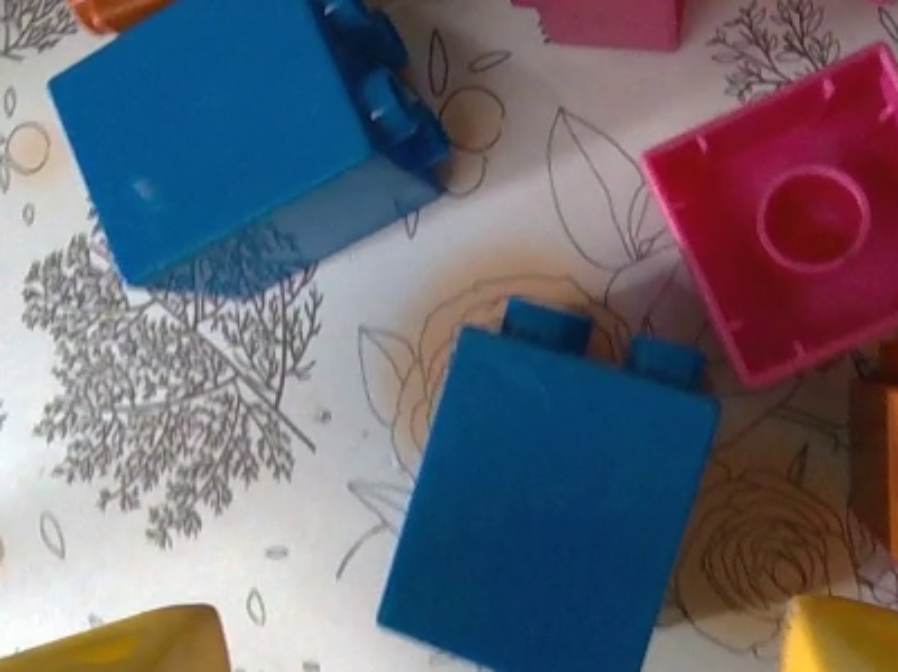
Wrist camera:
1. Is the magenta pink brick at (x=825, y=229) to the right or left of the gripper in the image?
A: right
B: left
A: right
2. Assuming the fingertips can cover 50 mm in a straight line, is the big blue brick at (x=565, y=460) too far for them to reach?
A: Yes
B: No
B: No
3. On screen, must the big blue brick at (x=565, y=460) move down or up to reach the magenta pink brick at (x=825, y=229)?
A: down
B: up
B: up
